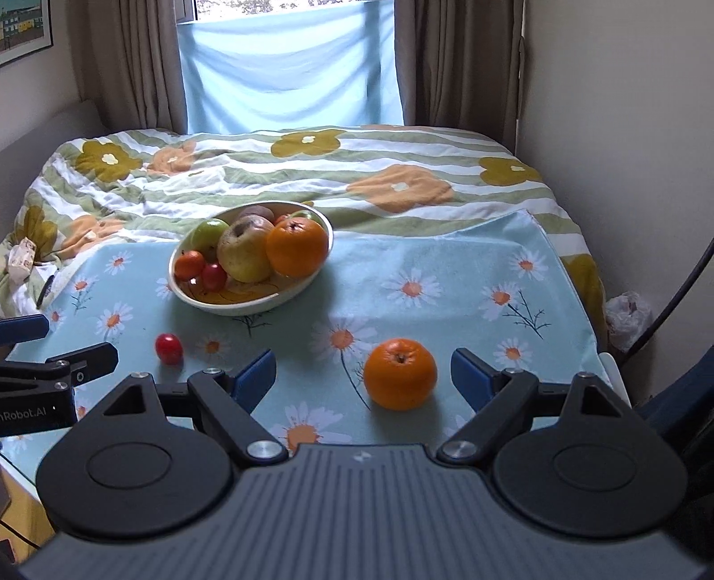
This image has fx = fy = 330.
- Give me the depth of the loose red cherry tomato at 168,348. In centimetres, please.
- 27.2 centimetres
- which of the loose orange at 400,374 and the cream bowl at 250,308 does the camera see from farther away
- the cream bowl
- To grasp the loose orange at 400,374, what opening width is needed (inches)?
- 2.2 inches
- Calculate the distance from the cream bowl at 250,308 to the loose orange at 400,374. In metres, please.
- 0.155 metres
